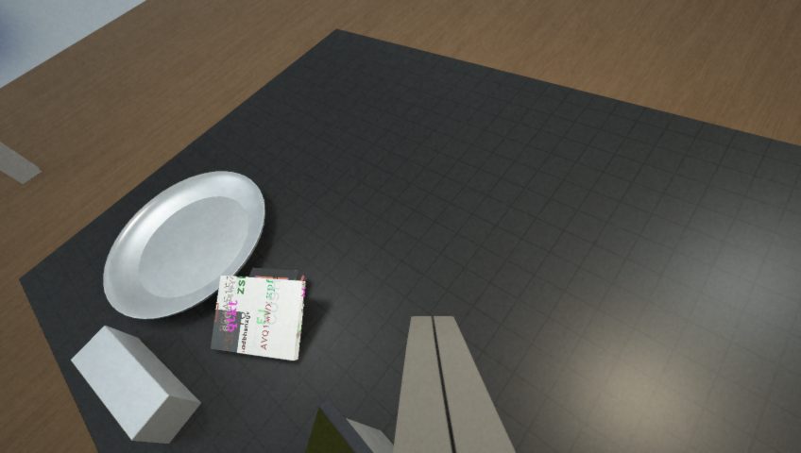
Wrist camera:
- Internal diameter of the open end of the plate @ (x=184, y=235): 0.268 meters
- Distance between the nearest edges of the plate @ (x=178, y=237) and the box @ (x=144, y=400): 0.021 meters
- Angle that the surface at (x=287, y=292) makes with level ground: 24°
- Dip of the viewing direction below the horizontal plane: 54°
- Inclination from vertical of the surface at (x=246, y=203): 75°
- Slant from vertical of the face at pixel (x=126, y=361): 90°
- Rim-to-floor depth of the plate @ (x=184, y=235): 0.022 meters
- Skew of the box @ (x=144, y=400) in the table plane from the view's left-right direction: 34°
